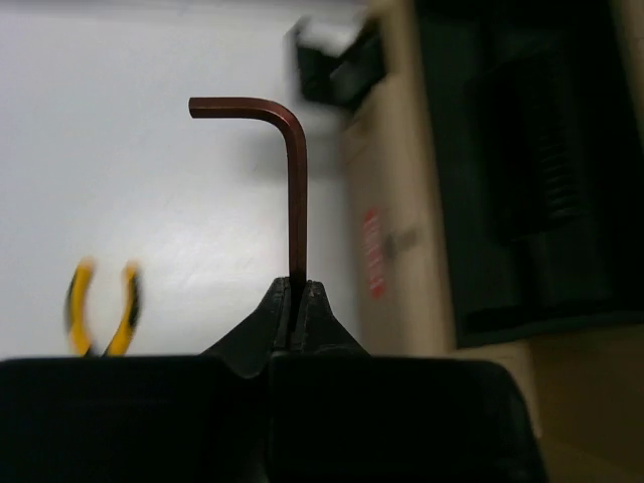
Quick one: depth of the point at (223, 186)? Give it in inches.
15.0 inches
What depth does the camera see the point at (78, 259) at? Give it in inches.
13.4 inches
The point at (300, 334) or the point at (118, 114): which one is nearer the camera?
the point at (300, 334)
Can you see whether the point at (366, 277) or the point at (293, 282) is farther from the camera?
the point at (366, 277)
What distance separates the point at (203, 200) from the camera? Give it in inches.
14.7 inches
The point at (78, 259) to the point at (300, 334), how far? Give it in inches.
12.6 inches
In three-dimensional space, how far apart are the point at (118, 114) and the point at (203, 200)? Give it in inches.
4.4 inches
